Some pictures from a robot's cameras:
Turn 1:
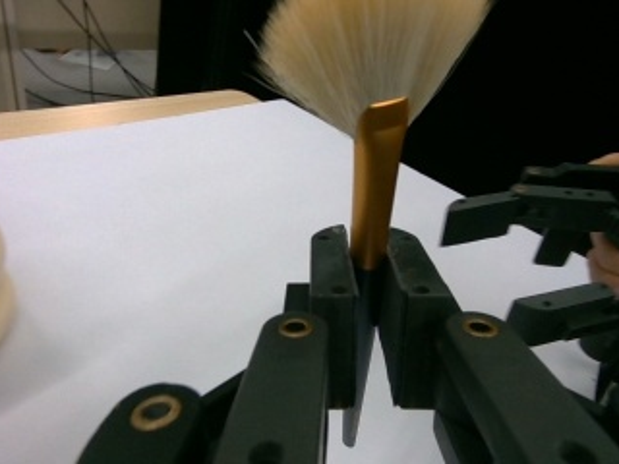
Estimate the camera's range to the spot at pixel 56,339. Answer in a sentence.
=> The camera sees the spot at pixel 56,339 at a depth of 236 millimeters.
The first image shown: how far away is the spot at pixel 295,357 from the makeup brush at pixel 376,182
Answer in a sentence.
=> The actual distance between the makeup brush at pixel 376,182 and the spot at pixel 295,357 is close to 40 millimeters.
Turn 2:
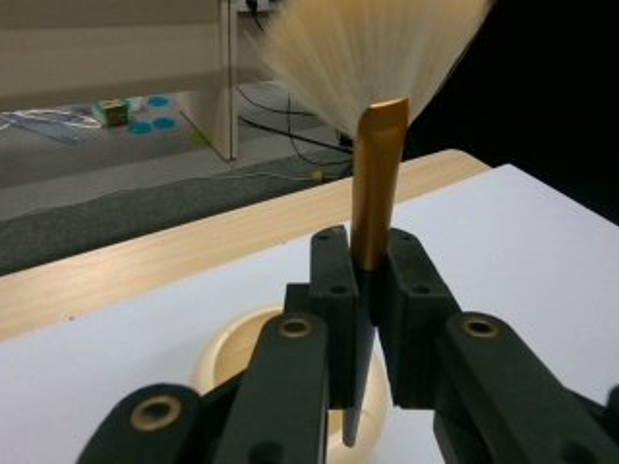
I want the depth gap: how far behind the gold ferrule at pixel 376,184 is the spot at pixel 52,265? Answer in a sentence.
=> The spot at pixel 52,265 is farther from the camera than the gold ferrule at pixel 376,184 by 331 millimeters.
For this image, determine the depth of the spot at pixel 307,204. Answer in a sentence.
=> The estimated depth of the spot at pixel 307,204 from the camera is 532 millimeters.
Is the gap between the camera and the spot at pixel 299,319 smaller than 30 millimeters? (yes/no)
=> No
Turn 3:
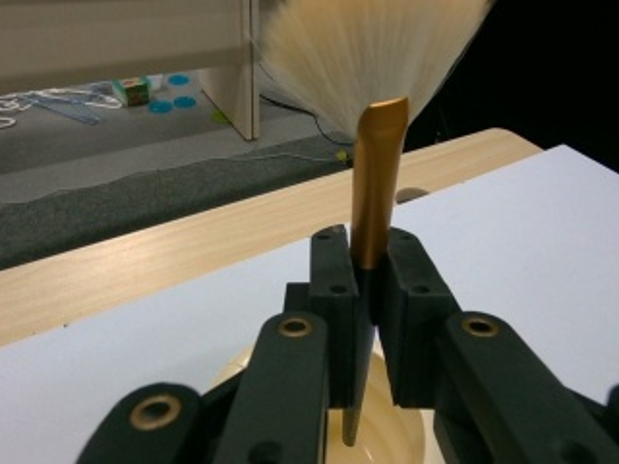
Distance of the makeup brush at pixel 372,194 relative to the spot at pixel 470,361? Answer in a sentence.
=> From the spot at pixel 470,361 to the makeup brush at pixel 372,194 it is 39 millimeters.
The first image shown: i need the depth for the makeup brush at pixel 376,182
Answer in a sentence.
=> The makeup brush at pixel 376,182 has a depth from the camera of 87 millimeters.
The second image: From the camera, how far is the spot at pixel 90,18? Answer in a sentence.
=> The scene depth at the spot at pixel 90,18 is 1255 millimeters.
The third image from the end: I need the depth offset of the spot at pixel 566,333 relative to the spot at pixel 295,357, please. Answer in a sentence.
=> From the camera, the spot at pixel 566,333 is more distant than the spot at pixel 295,357 by 90 millimeters.
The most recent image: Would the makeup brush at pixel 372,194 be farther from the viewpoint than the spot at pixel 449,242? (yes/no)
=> No
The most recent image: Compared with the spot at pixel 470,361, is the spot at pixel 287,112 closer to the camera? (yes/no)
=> No
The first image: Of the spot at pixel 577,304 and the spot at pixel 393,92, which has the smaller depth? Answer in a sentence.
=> Of the spot at pixel 577,304 and the spot at pixel 393,92, the lower depth value goes to the spot at pixel 393,92.
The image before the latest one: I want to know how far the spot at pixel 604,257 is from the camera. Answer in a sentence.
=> In camera coordinates, the spot at pixel 604,257 has a depth of 467 millimeters.
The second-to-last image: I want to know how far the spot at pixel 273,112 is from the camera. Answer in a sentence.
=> From where the picture was taken, the spot at pixel 273,112 is about 2212 millimeters away.
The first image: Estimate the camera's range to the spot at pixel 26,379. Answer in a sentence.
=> The range from the camera to the spot at pixel 26,379 is 214 millimeters.
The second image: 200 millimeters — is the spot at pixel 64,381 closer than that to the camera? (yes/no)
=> No
